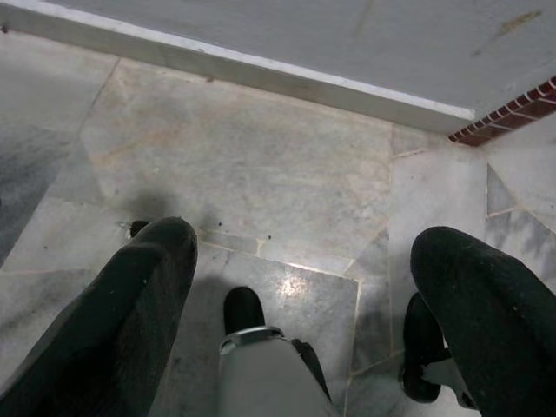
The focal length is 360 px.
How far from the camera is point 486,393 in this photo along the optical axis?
0.07m

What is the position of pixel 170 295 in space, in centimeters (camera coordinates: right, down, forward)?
(-2.6, 2.0, 8.2)

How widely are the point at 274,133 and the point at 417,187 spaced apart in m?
0.31

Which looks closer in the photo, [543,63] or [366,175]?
[543,63]

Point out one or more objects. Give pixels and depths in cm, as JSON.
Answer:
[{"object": "floor", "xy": [260, 156], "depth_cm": 68.8}]

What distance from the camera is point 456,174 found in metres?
0.73

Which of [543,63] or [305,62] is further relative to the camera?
[305,62]

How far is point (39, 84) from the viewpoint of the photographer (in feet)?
2.18

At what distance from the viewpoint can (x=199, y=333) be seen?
63.8cm

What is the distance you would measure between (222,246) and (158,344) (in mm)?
592

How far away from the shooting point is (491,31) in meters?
0.46

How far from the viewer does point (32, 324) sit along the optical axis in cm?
62.2

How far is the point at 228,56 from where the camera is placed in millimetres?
625

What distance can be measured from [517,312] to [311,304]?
62.3 centimetres

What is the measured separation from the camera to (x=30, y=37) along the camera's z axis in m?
0.67

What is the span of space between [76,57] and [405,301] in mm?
789

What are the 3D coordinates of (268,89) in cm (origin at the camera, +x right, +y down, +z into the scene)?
(-2.6, -23.4, 70.0)

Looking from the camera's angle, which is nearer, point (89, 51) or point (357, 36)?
point (357, 36)
